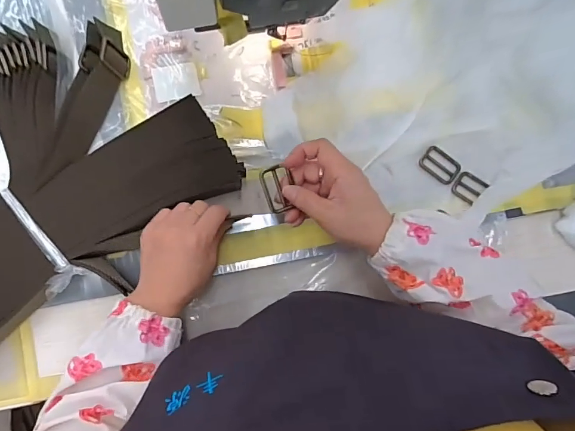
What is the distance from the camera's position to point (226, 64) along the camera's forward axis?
44.5cm

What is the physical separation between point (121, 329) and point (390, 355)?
0.217 meters

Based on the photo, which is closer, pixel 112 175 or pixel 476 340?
pixel 476 340

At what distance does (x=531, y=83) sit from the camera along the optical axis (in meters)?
0.438

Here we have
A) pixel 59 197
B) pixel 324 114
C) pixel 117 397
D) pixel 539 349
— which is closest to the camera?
pixel 539 349

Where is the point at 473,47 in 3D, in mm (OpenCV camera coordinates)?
(203, -183, 453)

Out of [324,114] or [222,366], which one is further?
[324,114]

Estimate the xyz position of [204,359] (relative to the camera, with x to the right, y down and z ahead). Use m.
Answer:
(-0.057, 0.098, 0.249)

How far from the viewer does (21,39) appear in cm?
38.3

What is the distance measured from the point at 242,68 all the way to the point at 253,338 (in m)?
0.318

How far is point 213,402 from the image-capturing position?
8.26 inches

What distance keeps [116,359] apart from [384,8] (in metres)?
0.468

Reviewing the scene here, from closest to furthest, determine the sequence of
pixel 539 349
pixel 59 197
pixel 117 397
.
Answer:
1. pixel 539 349
2. pixel 117 397
3. pixel 59 197

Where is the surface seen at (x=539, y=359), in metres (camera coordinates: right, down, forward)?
(0.138, 0.080, 0.218)

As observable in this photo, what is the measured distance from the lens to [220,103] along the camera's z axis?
1.429 ft

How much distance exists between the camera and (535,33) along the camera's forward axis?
1.433 feet

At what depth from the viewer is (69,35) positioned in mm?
422

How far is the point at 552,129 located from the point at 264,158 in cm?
30.0

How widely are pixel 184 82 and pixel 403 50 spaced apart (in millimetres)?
251

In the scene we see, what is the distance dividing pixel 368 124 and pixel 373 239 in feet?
0.528

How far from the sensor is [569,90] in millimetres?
423

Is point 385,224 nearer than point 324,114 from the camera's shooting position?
Yes

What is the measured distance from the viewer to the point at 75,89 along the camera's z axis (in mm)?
388
